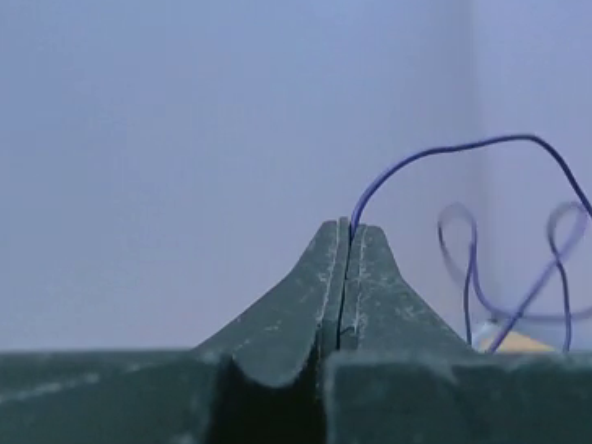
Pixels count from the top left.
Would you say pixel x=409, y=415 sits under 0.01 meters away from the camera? no
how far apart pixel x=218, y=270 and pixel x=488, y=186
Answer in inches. approx. 19.6 inches
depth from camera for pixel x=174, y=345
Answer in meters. approx. 0.746 meters
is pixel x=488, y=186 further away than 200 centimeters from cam no
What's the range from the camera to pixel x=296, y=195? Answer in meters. approx. 0.786 meters
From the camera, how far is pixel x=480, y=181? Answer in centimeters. approx. 100.5 centimeters
